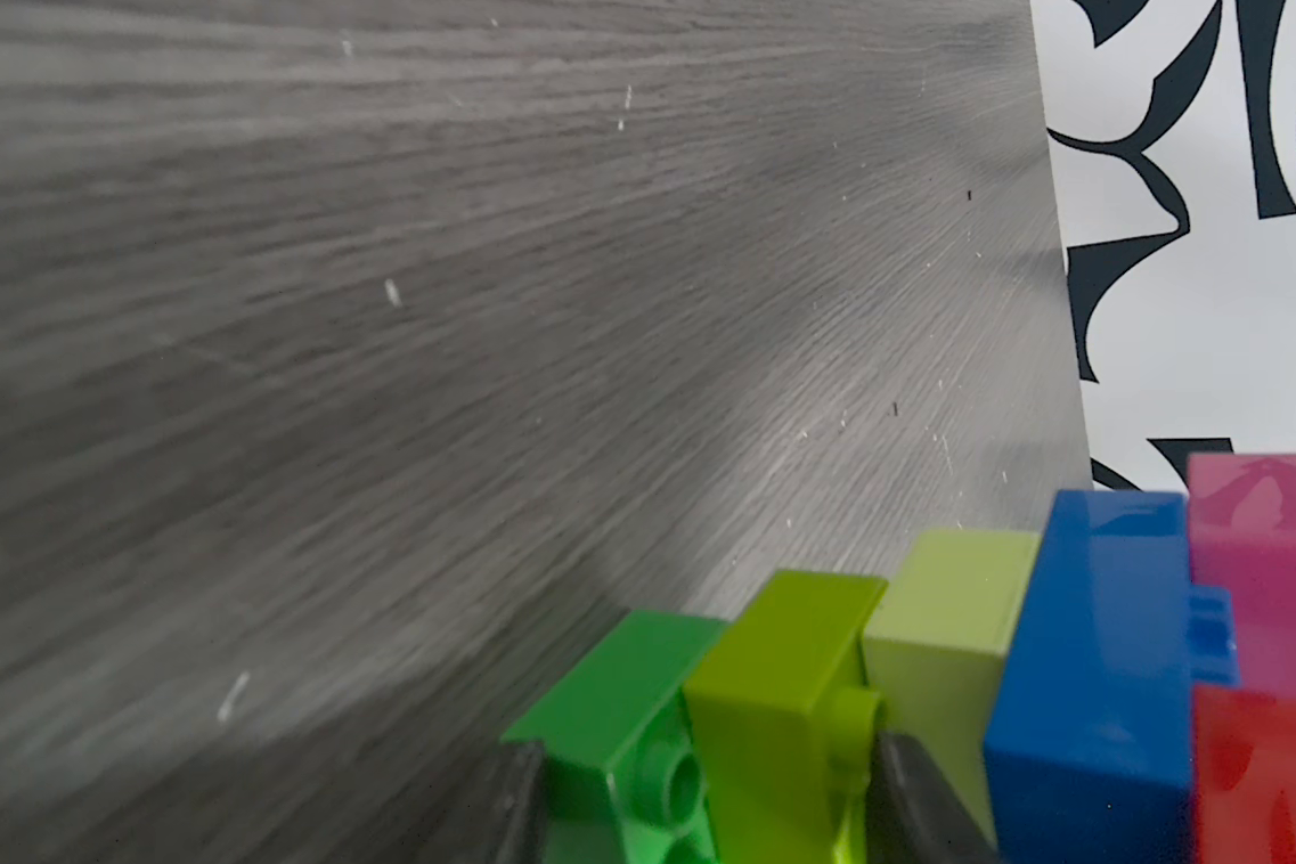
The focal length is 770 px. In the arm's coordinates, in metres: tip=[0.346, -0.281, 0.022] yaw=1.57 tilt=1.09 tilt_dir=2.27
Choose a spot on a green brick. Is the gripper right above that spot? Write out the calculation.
Green brick: at (626, 796)
Where the gripper would land: (679, 788)
Gap right in the image ≈ -0.018 m
Gap up in the image ≈ 0.006 m
Image right, in the arm's axes = (cos(yaw), sin(yaw)) = (cos(1.57), sin(1.57)) = (0.001, 1.000)
Image up, in the arm's axes = (-sin(yaw), cos(yaw)) = (-1.000, 0.001)
Move = gap right × image right + gap up × image up = -0.018 × (0.001, 1.000) + 0.006 × (-1.000, 0.001) = (-0.006, -0.018) m
Goal = tip + move = (0.346, -0.281) + (-0.006, -0.018) = (0.340, -0.299) m
Length of the move = √((-0.006)² + (-0.018)²) = 0.019 m
Lined up (within 0.02 m)? 0.019 < 0.02, so yes
